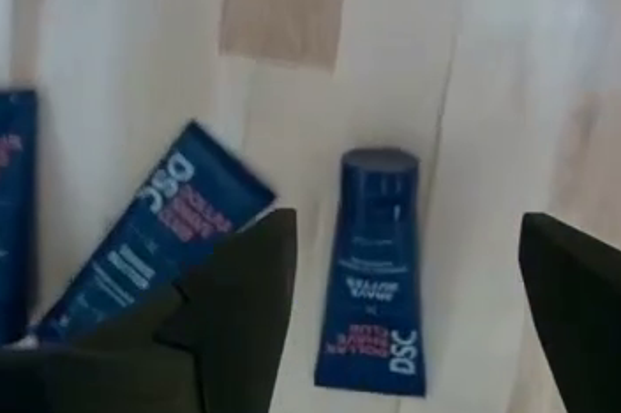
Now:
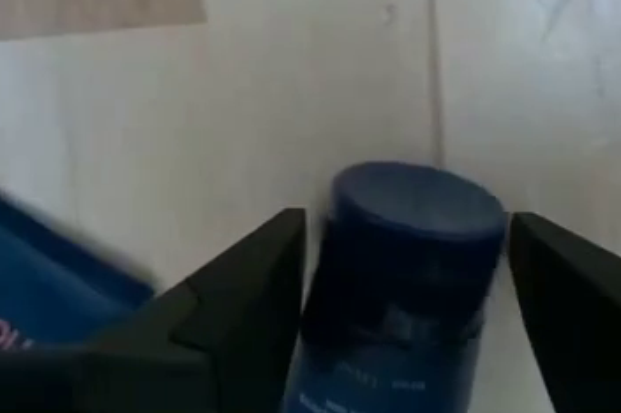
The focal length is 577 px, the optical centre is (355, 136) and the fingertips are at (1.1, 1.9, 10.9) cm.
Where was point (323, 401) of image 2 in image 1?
[350, 258]
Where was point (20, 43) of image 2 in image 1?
[237, 57]
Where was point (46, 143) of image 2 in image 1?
[237, 109]
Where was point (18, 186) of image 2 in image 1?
[217, 129]
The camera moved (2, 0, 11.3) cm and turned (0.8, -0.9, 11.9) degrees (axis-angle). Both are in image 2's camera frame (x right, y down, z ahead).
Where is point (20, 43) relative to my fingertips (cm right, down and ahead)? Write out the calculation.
Same point in image 1: (237, 57)
Lens distortion: small
Without the rotation = (237, 57) rotated by (-0.8, 0.9, -11.9) degrees = (234, 90)
Shift in x = 234 - 20 = 214 px
Pixels from centre = 234 - 355 = -121 px
Depth = (focal length × move right - pixels from centre × move ahead) / shift = (577 × 2 - (-121) × 11.3) / 214 = (1154 - (-1367.3)) / 214 = 2521.3 / 214 = 11.8 cm
Right of the camera = (x - centre x) × depth / focal length = (20 - 355) × 11.8 / 577 = -6.9 cm
Down from the camera = (y - centre y) × depth / focal length = (43 - 136) × 11.8 / 577 = -1.9 cm
Offset = (right, down, depth) - fingertips = (-6.9, -1.9, 11.8) - (1.1, 1.9, 10.9) = (-8.0, -3.8, 0.9) cm
Between the fingers? no
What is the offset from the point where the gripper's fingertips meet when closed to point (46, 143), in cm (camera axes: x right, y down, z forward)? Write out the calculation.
Same point in image 1: (237, 109)
Lens distortion: small
Without the rotation = (237, 109) rotated by (-0.8, 0.9, -11.9) degrees = (244, 141)
Shift in x = 244 - 46 = 198 px
Pixels from centre = 244 - 355 = -111 px
Depth = (focal length × move right - pixels from centre × move ahead) / shift = (577 × 2 - (-111) × 11.3) / 198 = (1154 - (-1254.3)) / 198 = 2408.3 / 198 = 12.2 cm
Right of the camera = (x - centre x) × depth / focal length = (46 - 355) × 12.2 / 577 = -6.5 cm
Down from the camera = (y - centre y) × depth / focal length = (143 - 136) × 12.2 / 577 = 0.1 cm
Offset = (right, down, depth) - fingertips = (-6.5, 0.1, 12.2) - (1.1, 1.9, 10.9) = (-7.6, -1.8, 1.3) cm
Between the fingers? no
